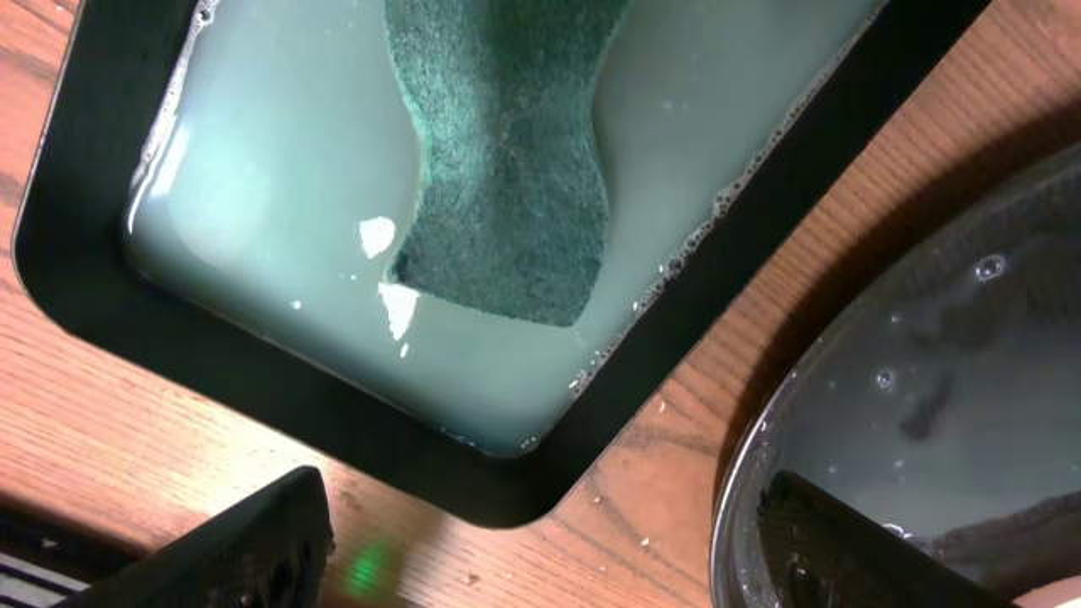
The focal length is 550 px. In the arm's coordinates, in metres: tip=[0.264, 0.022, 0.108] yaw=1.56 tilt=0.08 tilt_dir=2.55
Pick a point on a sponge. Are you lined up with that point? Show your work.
Sponge: pixel (509, 154)
Spot straight below the gripper: (530, 298)
Offset right in the picture ≈ -0.006 m
Offset up in the picture ≈ 0.046 m
Picture right, in the arm's axes = (cos(yaw), sin(yaw)) = (cos(1.56), sin(1.56)) = (0.011, 1.000)
Picture up, in the arm's axes = (-sin(yaw), cos(yaw)) = (-1.000, 0.011)
Move = offset right × picture right + offset up × picture up = -0.006 × (0.011, 1.000) + 0.046 × (-1.000, 0.011) = (-0.046, -0.005) m
Goal = tip + move = (0.264, 0.022) + (-0.046, -0.005) = (0.218, 0.017) m
Distance to move = √((-0.046)² + (-0.005)²) = 0.046 m
Lined up (within 0.02 m)? 0.046 ≥ 0.02, so no
